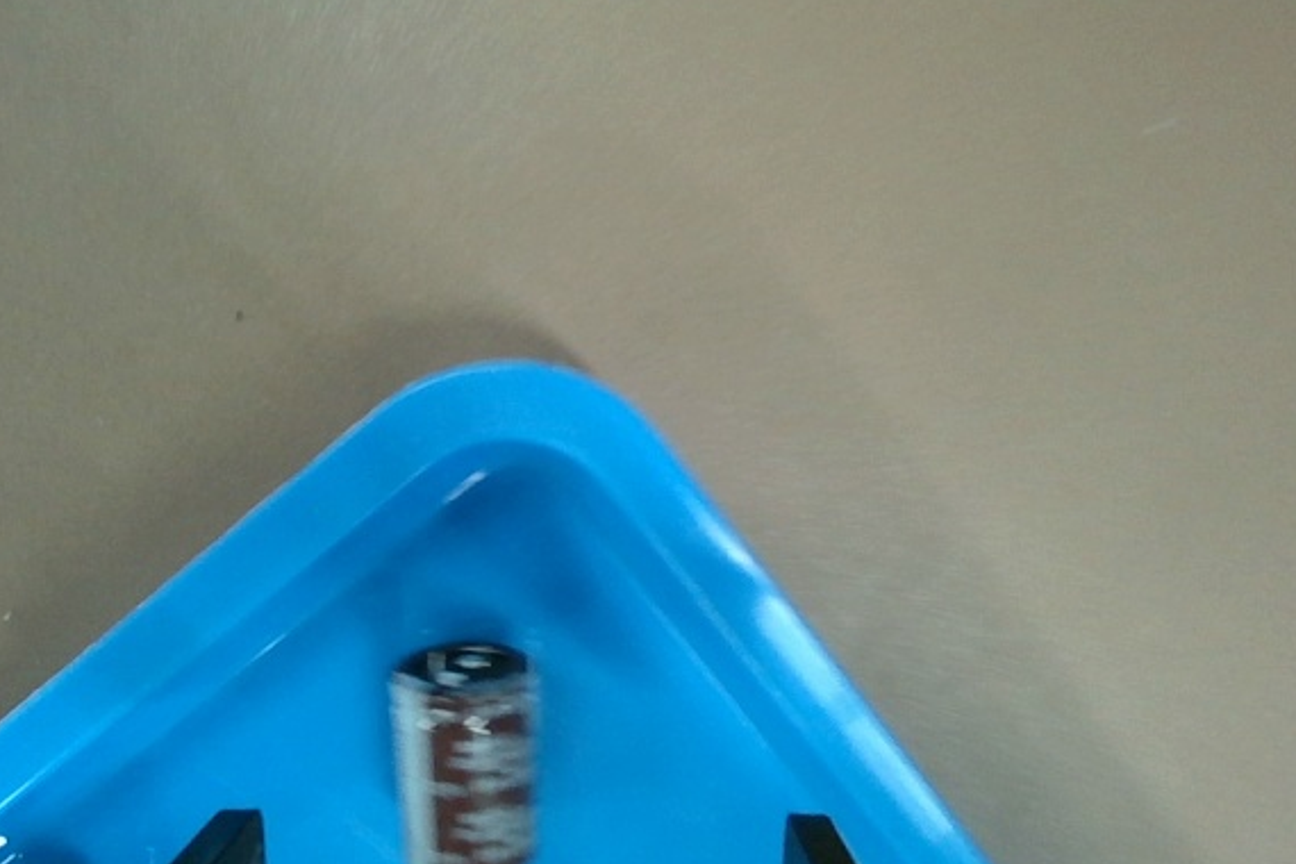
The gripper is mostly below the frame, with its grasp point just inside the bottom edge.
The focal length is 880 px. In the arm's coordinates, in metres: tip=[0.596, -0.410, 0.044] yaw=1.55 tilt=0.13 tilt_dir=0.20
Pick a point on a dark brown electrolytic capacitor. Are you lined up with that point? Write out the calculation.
Dark brown electrolytic capacitor: pixel (467, 765)
Where the gripper would land: (528, 792)
Gap right in the image ≈ -0.012 m
Gap up in the image ≈ 0.010 m
Image right, in the arm's axes = (cos(yaw), sin(yaw)) = (cos(1.55), sin(1.55)) = (0.021, 1.000)
Image up, in the arm's axes = (-sin(yaw), cos(yaw)) = (-1.000, 0.021)
Move = gap right * image right + gap up * image up = -0.012 * (0.021, 1.000) + 0.010 * (-1.000, 0.021) = (-0.010, -0.012) m
New position = tip + move = (0.596, -0.410) + (-0.010, -0.012) = (0.586, -0.422) m
Length of the move = sqrt((-0.010)^2 + (-0.012)^2) = 0.016 m
Lined up (within 0.02 m)? 0.016 < 0.02, so yes
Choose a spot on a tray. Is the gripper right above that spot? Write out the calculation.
Tray: pixel (756, 633)
Where the gripper would land: (528, 792)
Gap right in the image ≈ 0.046 m
Gap up in the image ≈ 0.039 m
Image right, in the arm's axes = (cos(yaw), sin(yaw)) = (cos(1.55), sin(1.55)) = (0.021, 1.000)
Image up, in the arm's axes = (-sin(yaw), cos(yaw)) = (-1.000, 0.021)
Move = gap right * image right + gap up * image up = 0.046 * (0.021, 1.000) + 0.039 * (-1.000, 0.021) = (-0.038, 0.047) m
New position = tip + move = (0.596, -0.410) + (-0.038, 0.047) = (0.558, -0.363) m
Length of the move = sqrt((-0.038)^2 + 0.047^2) = 0.060 m
Lined up (within 0.02 m)? 0.060 >= 0.02, so no
